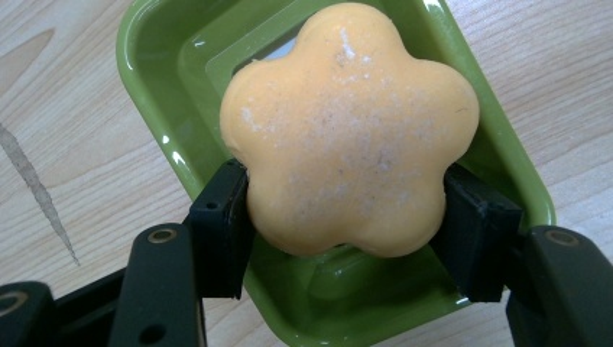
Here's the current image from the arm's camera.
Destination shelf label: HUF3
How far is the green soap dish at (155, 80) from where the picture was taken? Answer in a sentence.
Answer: The distance between the lens and the green soap dish at (155, 80) is 10 centimeters.
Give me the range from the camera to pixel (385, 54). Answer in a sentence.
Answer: The camera depth at pixel (385, 54) is 7 centimeters.
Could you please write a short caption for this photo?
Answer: Robot gripper around a flower-shaped object
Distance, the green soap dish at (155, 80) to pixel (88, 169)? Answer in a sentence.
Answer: The straight-line distance between the green soap dish at (155, 80) and pixel (88, 169) is 8 centimeters.
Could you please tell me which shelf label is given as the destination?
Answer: HUF3
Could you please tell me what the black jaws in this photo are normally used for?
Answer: They are normally used for gripping and holding objects.
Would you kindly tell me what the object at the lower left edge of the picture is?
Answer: It is a black gripper finger, part of the device holding the camera.
